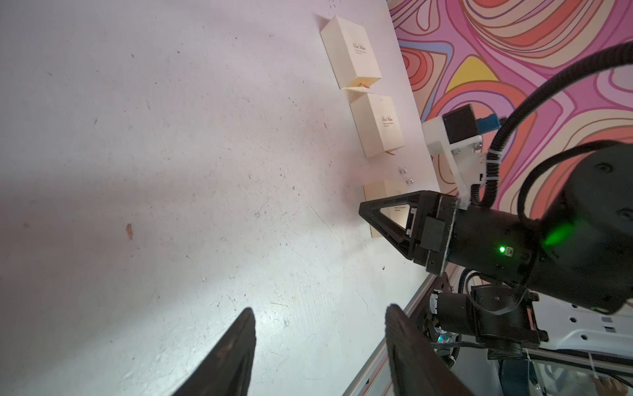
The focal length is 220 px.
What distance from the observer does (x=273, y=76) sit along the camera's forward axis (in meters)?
0.264

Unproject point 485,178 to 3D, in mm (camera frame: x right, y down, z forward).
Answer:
(153, -14, 201)

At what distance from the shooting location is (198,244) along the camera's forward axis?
17.3 centimetres

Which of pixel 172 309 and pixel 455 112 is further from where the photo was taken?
pixel 455 112

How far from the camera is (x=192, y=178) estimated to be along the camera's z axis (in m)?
0.180

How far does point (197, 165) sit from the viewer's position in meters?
0.185

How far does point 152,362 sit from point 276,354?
95mm

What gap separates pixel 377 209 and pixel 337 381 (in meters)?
0.181

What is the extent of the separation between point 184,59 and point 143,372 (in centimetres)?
22.3

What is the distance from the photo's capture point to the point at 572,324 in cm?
29.0

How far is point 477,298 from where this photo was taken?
1.171 feet

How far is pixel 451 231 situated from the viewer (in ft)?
0.642

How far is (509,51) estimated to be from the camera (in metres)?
0.516

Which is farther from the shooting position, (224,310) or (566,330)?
(566,330)

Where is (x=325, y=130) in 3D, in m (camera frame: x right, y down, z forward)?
(0.012, -0.084, 0.312)

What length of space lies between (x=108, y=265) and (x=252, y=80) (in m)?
0.198

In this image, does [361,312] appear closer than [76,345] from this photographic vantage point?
No

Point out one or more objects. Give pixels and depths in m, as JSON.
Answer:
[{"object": "cream box", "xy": [376, 125], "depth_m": 0.349}, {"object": "table", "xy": [171, 136], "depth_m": 0.175}]
